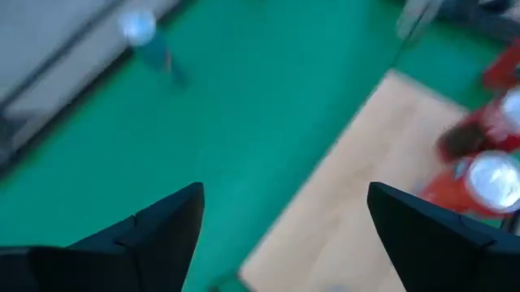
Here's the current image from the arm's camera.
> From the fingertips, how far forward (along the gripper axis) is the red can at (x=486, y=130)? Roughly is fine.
19 cm.
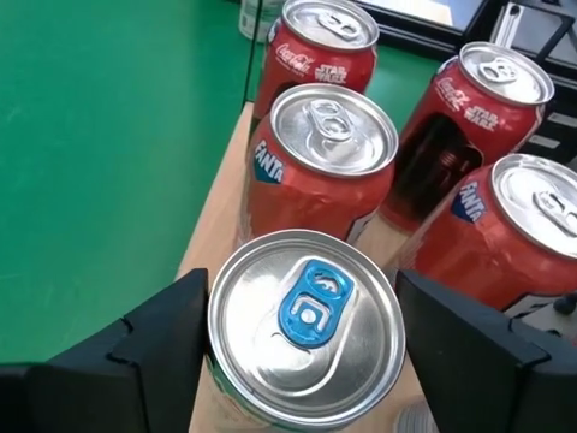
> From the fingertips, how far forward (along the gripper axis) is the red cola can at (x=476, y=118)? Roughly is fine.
12 cm.
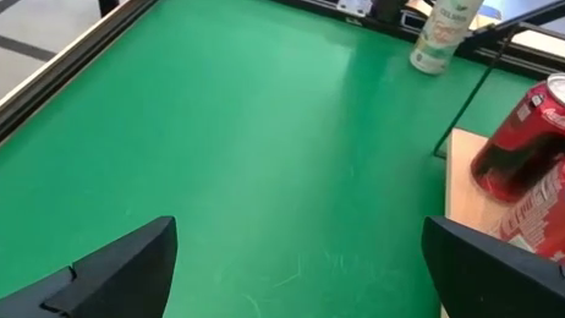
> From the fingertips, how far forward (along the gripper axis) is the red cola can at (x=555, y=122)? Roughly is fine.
22 cm.
